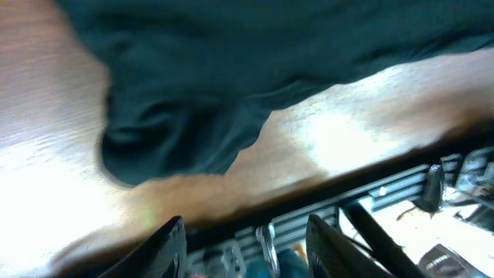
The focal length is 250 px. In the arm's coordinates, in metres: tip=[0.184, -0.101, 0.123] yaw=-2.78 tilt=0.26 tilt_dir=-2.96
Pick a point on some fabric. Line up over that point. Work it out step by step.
Fabric: at (214, 62)
Going straight down, the gripper lands at: (206, 103)
Gap right in the picture ≈ 0.010 m
Gap up in the picture ≈ 0.034 m
Picture right, in the arm's axes = (cos(yaw), sin(yaw)) = (cos(-2.78), sin(-2.78)) = (-0.935, -0.354)
Picture up, in the arm's axes = (-sin(yaw), cos(yaw)) = (0.354, -0.935)
Move = gap right × picture right + gap up × picture up = 0.010 × (-0.935, -0.354) + 0.034 × (0.354, -0.935) = (0.003, -0.035) m
Goal = tip + move = (0.184, -0.101) + (0.003, -0.035) = (0.187, -0.136) m
Distance to move = √(0.003² + (-0.035)²) = 0.035 m
Lined up to begin with (within 0.02 m)? 0.035 ≥ 0.02, so no
